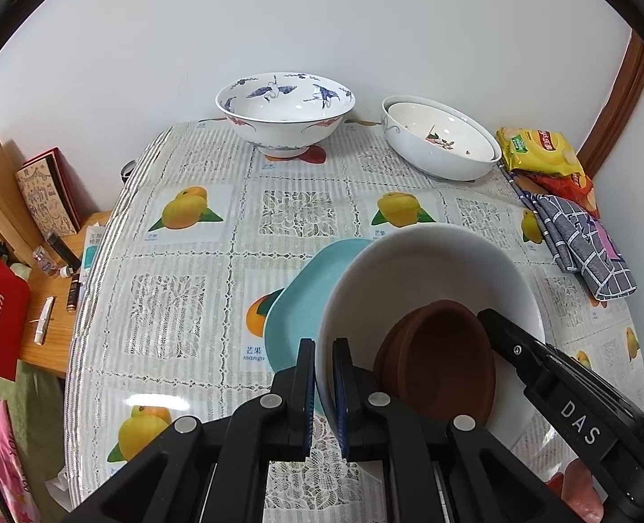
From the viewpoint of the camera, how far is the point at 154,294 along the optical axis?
22.1 centimetres

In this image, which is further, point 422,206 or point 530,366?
point 422,206

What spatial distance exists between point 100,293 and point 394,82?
1.667ft

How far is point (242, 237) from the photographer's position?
10.45 inches

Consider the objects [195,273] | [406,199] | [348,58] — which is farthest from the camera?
[348,58]

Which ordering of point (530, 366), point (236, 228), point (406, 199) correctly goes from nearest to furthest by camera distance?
point (530, 366), point (236, 228), point (406, 199)

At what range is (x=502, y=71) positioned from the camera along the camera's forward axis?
33.7 cm

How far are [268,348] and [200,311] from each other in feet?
0.274

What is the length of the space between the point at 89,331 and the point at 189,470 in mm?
239

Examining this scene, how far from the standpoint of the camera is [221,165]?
0.328m

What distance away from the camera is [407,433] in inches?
2.34

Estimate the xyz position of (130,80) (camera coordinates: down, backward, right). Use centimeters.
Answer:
(-31.0, -30.3, -31.9)

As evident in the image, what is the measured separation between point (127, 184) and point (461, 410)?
0.427m

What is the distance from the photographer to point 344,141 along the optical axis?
38.9cm

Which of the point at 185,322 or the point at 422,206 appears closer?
the point at 185,322

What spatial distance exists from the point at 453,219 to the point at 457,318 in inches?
9.21

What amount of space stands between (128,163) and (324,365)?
0.485 meters

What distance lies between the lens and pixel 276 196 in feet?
0.996

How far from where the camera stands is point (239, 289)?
234 mm

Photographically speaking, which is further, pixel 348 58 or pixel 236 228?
pixel 348 58

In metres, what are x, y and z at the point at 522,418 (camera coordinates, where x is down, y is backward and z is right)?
(0.077, -0.095, 0.102)

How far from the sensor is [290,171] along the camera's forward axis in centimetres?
33.1

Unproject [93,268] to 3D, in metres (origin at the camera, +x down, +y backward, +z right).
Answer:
(0.004, -0.226, -0.250)
